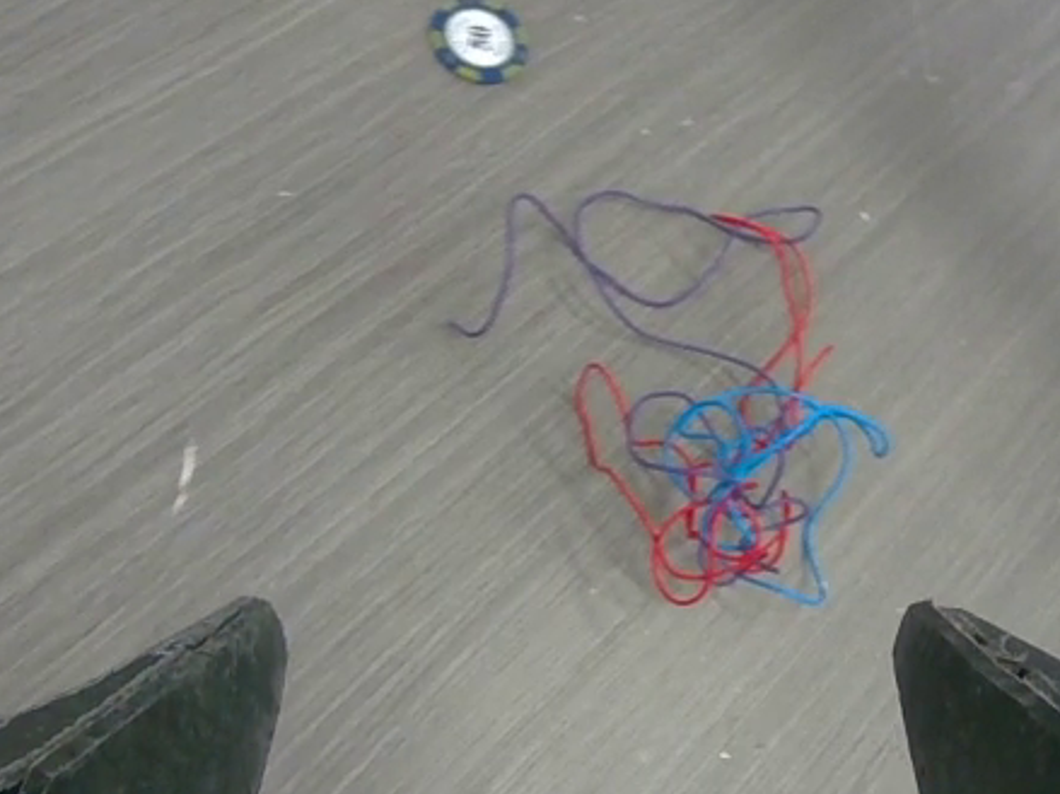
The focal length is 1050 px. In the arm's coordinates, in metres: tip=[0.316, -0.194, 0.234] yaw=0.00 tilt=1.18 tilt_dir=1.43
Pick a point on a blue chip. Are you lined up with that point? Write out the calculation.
Blue chip: at (472, 32)
Where the gripper would land if lowered vertically: (398, 727)
Gap right in the picture ≈ 0.011 m
Gap up in the picture ≈ 0.278 m
Picture right, in the arm's axes = (cos(yaw), sin(yaw)) = (cos(0.00), sin(0.00)) = (1.000, 0.000)
Picture up, in the arm's axes = (-sin(yaw), cos(yaw)) = (0.000, 1.000)
Move = gap right × picture right + gap up × picture up = 0.011 × (1.000, 0.000) + 0.278 × (0.000, 1.000) = (0.011, 0.278) m
New position = tip + move = (0.316, -0.194) + (0.011, 0.278) = (0.327, 0.084) m
Distance to move = √(0.011² + 0.278²) = 0.278 m
Lined up (within 0.02 m)? 0.278 ≥ 0.02, so no
